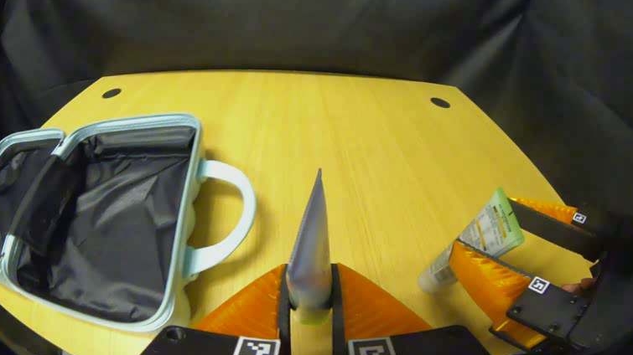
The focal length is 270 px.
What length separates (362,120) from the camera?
0.478 meters

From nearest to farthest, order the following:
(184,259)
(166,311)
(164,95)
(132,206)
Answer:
1. (166,311)
2. (184,259)
3. (132,206)
4. (164,95)

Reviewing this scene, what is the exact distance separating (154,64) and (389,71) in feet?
2.062

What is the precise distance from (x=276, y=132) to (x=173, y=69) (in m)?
0.419

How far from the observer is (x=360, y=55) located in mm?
596

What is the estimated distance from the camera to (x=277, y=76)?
23.43 inches

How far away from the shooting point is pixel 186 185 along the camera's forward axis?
24.4 centimetres

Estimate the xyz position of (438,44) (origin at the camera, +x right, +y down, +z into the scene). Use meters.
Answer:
(0.319, -0.384, 0.564)

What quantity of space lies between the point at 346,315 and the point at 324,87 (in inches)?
21.94

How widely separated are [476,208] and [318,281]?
0.333 m

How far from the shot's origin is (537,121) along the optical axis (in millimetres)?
565

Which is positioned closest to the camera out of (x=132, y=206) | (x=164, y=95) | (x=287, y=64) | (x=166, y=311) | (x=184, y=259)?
(x=166, y=311)

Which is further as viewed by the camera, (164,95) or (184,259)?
(164,95)

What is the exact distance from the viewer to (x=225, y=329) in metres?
0.077

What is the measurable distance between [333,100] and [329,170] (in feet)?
0.742

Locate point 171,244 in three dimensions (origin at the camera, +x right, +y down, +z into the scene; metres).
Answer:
(-0.155, 0.086, 0.251)

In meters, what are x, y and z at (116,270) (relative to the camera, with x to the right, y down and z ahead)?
(-0.216, 0.122, 0.217)

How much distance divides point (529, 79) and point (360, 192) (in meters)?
0.649

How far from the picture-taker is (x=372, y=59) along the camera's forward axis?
0.608 meters

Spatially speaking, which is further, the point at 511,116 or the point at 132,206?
the point at 511,116

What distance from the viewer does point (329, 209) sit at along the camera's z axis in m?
0.321

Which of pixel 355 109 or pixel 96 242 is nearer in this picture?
pixel 96 242

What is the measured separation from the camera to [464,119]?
1.755 ft
